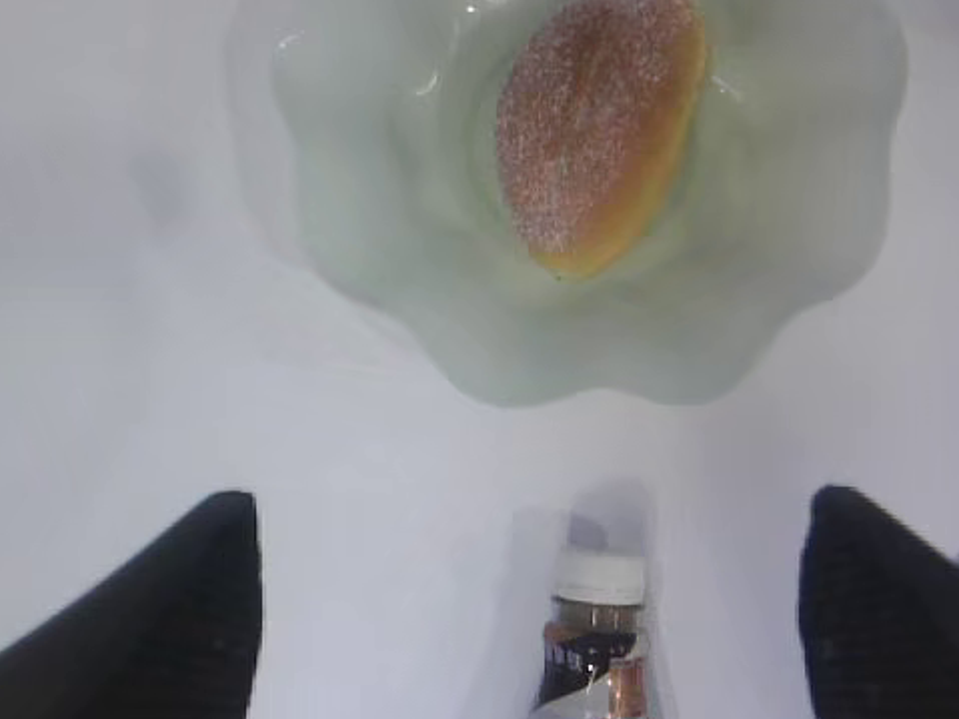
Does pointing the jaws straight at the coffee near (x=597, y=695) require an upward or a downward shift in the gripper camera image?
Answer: Down
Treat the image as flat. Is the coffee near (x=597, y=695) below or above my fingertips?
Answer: Below
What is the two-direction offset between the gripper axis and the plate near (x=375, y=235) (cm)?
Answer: 5.4 cm left, 3.3 cm down
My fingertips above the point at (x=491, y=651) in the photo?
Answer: Yes
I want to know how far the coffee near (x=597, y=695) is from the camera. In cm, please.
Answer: About 33.2 cm
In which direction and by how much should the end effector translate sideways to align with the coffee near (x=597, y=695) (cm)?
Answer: 2.5 cm right
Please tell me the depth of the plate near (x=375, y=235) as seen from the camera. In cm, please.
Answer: About 35.6 cm
